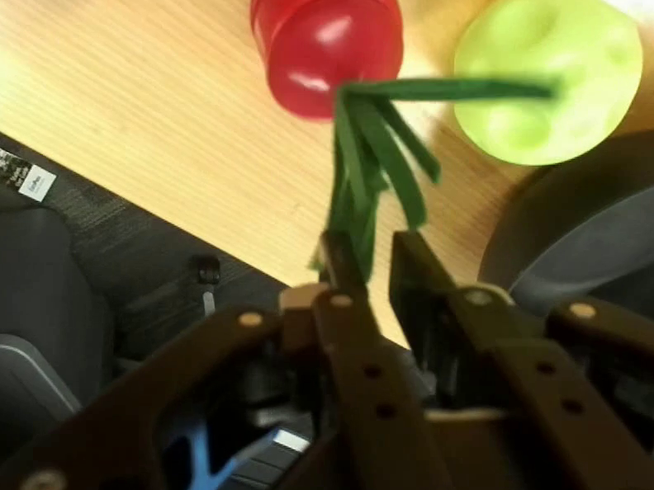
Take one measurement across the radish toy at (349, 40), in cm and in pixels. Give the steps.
Real size ~ 4.9 cm
Endpoints: (257, 40), (403, 40)
Apparent size = 403 - 257 = 146 px
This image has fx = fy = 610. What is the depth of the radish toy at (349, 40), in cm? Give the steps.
Distance from the camera = focal length * real size / apparent size = 610 * 4.9 / 146 = 20.5 cm
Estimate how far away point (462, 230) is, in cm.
31.3
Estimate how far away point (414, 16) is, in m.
0.238
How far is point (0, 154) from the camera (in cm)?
121.2
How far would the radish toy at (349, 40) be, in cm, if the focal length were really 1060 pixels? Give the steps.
Distance from the camera = focal length * real size / apparent size = 1060 * 4.9 / 146 = 35.6 cm
